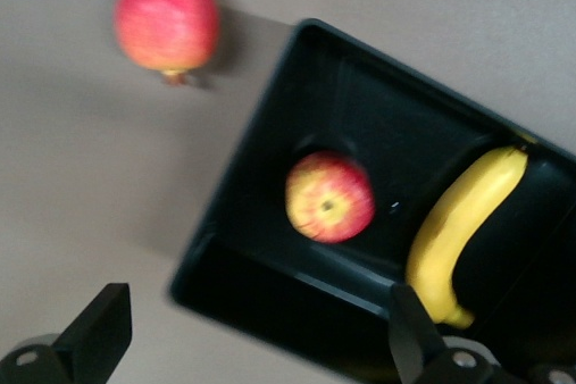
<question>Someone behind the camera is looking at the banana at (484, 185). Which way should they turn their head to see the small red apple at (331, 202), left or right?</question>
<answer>left</answer>
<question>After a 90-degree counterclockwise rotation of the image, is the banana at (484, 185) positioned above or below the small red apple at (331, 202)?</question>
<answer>above</answer>
